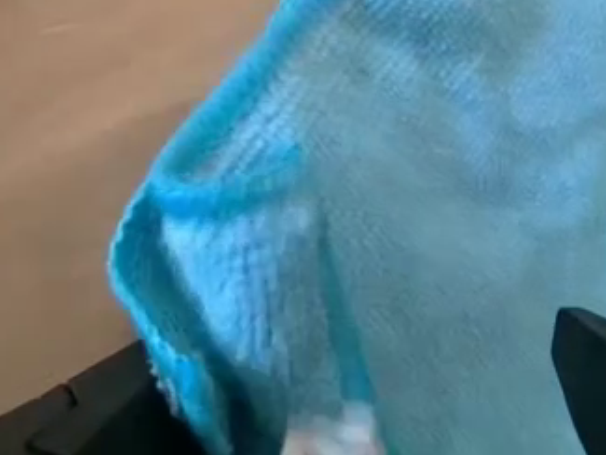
Query: Find which of the point at x=392, y=306 and the point at x=28, y=73 lies farther from the camera.
Result: That's the point at x=392, y=306.
Query: Find which of the point at x=40, y=151 and the point at x=442, y=245 lies farther from the camera.
Result: That's the point at x=442, y=245.
Query: From the camera's point of view, is the point at x=232, y=129 more than 70 mm away? Reply YES or NO.
Result: YES.
Query: please estimate depth for the point at x=578, y=396
I need it in millimetres.
Result: 94 mm.
Query: camera to the point at x=161, y=19 distance pls
I need it in millimetres.
Result: About 100 mm from the camera.
Query: Find the distance between the point at x=40, y=151 and the point at x=28, y=73. I need it in millimetres.
Result: roughly 11 mm
